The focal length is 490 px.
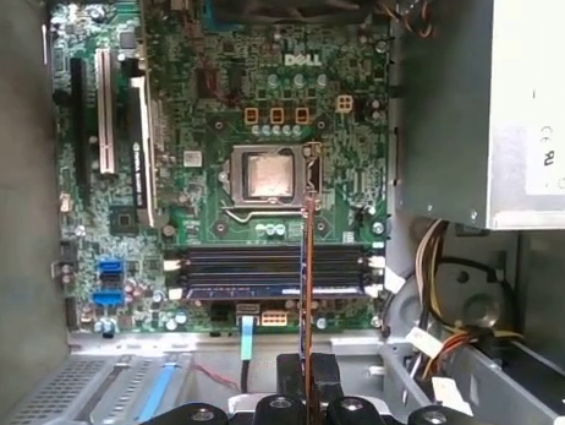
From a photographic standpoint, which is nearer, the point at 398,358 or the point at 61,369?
the point at 61,369

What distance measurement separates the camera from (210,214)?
36.4 centimetres

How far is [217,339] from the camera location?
381 mm

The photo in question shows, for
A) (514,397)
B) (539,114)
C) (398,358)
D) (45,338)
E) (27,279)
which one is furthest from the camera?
(398,358)

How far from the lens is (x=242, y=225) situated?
14.40 inches

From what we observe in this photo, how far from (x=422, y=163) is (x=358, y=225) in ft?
0.243

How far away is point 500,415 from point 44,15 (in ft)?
1.327

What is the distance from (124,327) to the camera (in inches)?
14.33

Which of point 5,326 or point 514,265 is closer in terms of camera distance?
point 5,326

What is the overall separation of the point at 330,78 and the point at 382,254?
0.133m

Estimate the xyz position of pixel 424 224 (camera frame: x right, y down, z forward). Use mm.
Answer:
(111, 10, 380)

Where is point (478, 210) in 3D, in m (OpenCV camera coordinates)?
(0.094, -0.001, 0.235)

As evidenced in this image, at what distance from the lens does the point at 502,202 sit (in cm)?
22.7

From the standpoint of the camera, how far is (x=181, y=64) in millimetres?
356

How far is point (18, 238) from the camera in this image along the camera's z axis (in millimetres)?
301

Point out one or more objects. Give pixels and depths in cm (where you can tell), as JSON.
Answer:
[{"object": "processor", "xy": [270, 174], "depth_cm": 35.9}, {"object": "ram", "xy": [306, 271]}]

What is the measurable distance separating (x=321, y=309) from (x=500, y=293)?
148mm

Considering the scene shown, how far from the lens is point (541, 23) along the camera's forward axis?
0.222m
